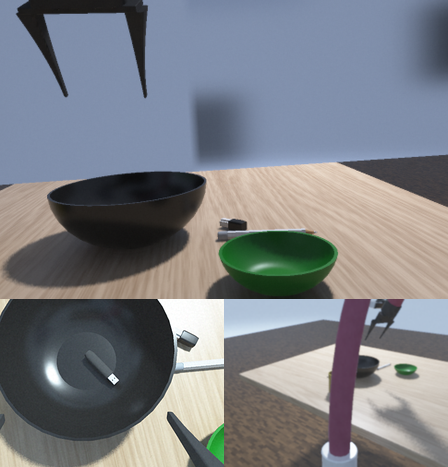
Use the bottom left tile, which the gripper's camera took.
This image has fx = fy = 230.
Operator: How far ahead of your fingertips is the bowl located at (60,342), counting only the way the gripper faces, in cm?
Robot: 20.3 cm
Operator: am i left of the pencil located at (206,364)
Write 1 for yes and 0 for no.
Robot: 1
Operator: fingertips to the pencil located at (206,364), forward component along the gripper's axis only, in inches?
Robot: 6.7 in
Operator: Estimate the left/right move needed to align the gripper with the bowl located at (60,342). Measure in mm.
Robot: 33 mm to the left
